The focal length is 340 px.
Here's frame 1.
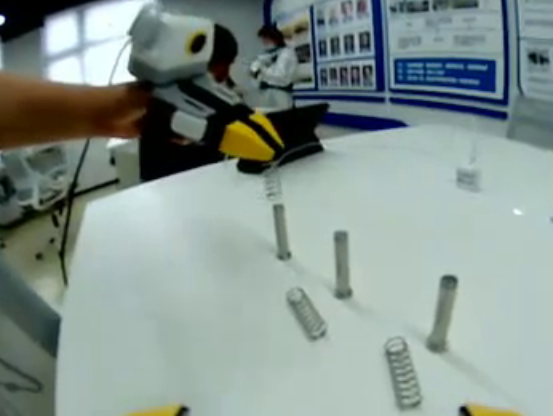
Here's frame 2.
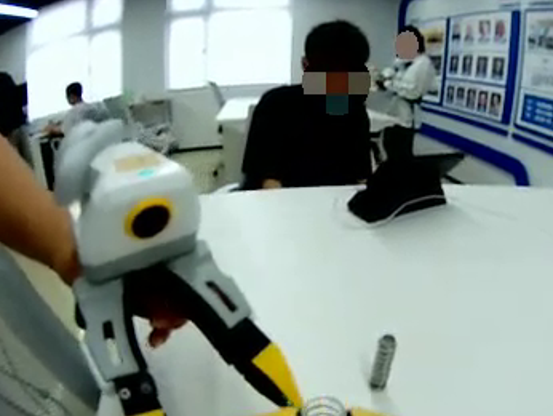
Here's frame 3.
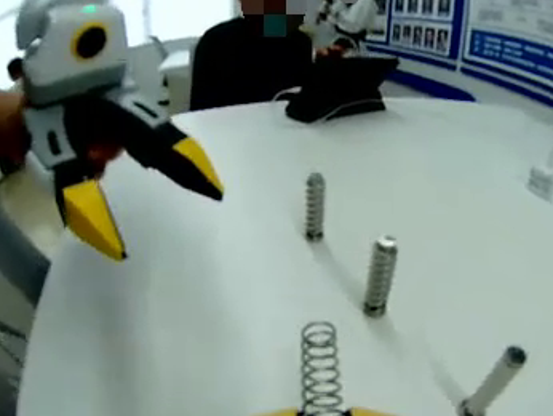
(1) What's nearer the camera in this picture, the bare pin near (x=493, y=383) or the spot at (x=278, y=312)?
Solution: The bare pin near (x=493, y=383)
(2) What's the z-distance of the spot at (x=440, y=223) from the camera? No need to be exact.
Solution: 301mm
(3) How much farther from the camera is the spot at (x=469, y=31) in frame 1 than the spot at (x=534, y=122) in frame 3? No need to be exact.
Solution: 1092mm
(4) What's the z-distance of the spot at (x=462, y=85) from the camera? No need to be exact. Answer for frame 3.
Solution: 2423mm
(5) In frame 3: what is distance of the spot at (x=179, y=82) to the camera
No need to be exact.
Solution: 2361mm
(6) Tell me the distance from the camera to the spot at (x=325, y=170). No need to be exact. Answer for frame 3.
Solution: 408mm
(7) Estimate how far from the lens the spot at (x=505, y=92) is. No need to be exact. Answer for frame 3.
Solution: 1980mm
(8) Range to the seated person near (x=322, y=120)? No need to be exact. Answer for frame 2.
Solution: 992mm
